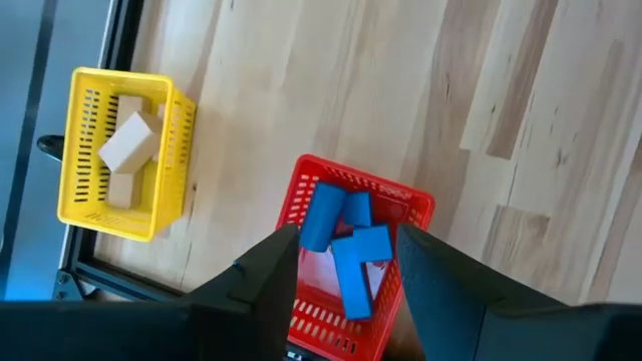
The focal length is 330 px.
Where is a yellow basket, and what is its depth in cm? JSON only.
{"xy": [81, 205], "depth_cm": 33.7}
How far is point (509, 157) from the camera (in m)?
0.29
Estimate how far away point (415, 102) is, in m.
0.30
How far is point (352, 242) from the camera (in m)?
0.29
